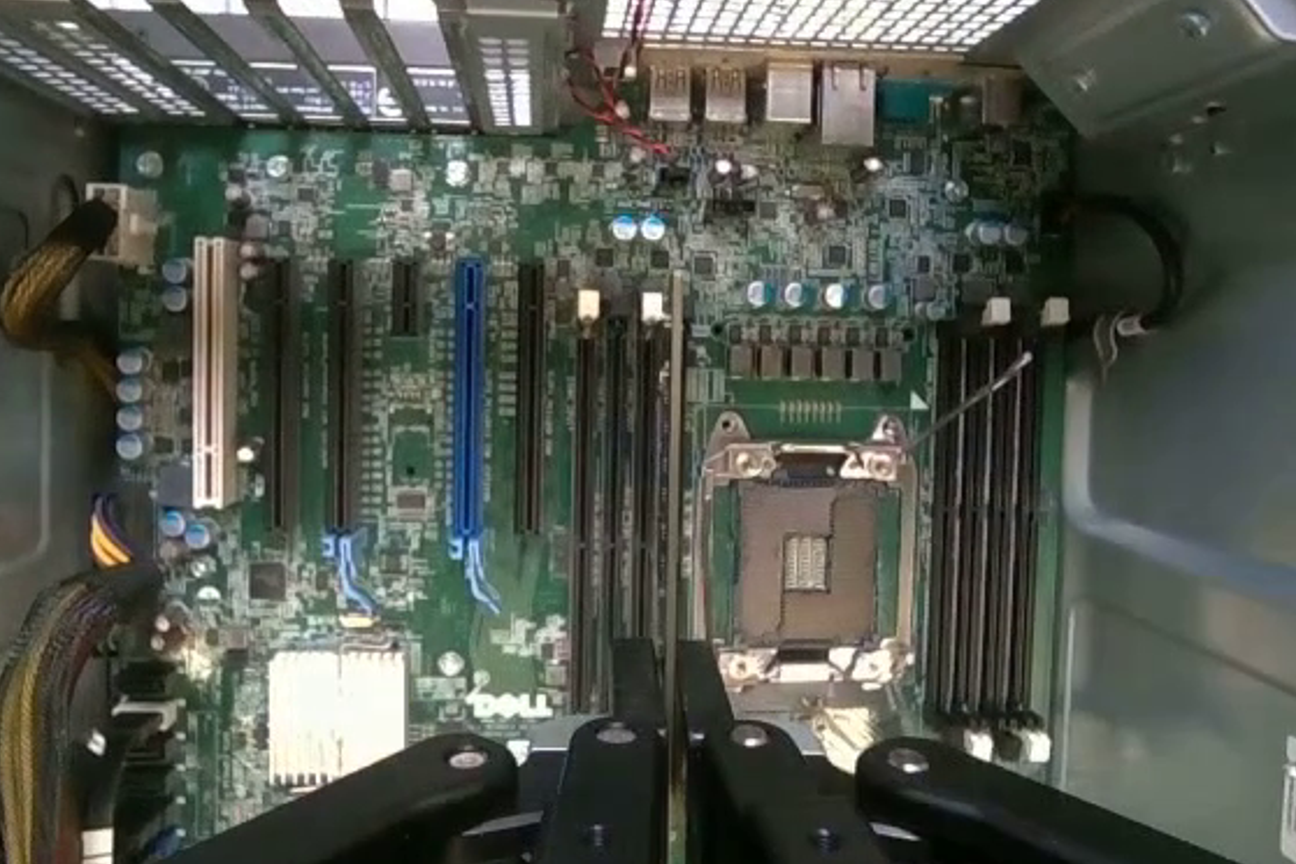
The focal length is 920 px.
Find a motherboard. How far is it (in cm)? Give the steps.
Pixel: (479, 409)
Endpoints: (120, 486), (1056, 425)
Size in pixels = sqrt((1056 - 120)**2 + (486 - 425)**2) = 938 px
Actual size ~ 31.9 cm
Distance from the camera = focal length * actual size / size in pixels = 920 * 31.9 / 938 = 31.3 cm
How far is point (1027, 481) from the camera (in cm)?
31.5
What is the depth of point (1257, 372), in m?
0.236
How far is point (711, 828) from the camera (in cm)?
10.3
